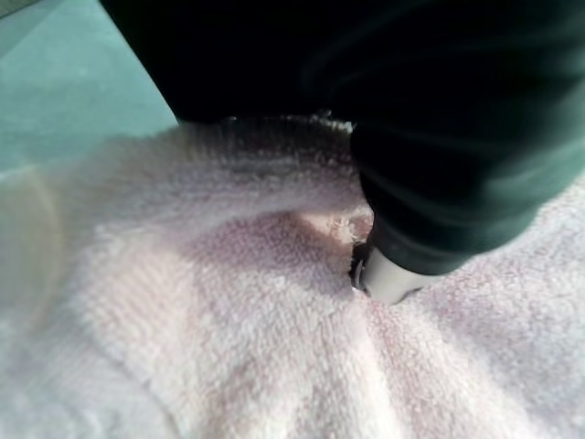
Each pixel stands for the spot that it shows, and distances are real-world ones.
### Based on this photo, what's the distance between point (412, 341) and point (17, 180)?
210 mm

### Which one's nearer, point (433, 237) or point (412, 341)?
point (433, 237)

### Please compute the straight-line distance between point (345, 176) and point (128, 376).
119 mm

